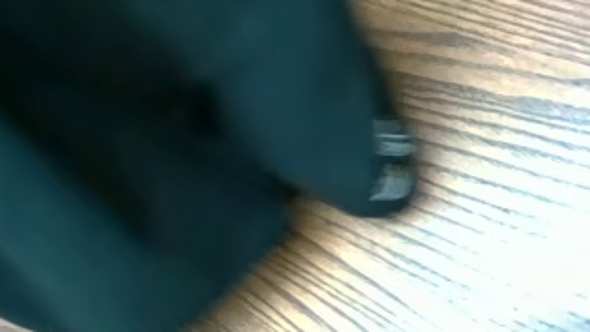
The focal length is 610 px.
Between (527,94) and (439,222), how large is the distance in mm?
73

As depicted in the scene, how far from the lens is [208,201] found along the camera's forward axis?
29.5 cm

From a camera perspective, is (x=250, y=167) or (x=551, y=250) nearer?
(x=551, y=250)

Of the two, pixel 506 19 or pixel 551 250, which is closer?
pixel 551 250

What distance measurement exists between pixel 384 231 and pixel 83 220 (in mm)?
144

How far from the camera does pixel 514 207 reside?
0.280m

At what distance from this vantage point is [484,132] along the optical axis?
29.3 cm

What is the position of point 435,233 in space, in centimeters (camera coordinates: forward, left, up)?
(29.4, -6.7, -3.2)

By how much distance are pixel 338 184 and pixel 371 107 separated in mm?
39

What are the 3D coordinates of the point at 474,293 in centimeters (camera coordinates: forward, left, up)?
(28.1, -8.1, -5.8)

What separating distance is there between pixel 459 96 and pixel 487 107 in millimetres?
15

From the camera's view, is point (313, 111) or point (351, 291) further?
point (351, 291)

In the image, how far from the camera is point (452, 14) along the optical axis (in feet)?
1.024

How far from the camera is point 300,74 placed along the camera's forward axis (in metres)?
0.273

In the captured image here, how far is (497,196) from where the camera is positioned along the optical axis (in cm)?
28.5

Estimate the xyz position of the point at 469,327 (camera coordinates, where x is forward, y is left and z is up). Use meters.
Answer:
(0.279, -0.078, -0.072)

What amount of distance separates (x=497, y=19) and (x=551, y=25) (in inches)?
1.00

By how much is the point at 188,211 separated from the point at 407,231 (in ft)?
0.350

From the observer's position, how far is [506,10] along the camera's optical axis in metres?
0.300

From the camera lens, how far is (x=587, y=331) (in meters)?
0.257

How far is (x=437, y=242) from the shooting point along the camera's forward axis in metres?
0.293
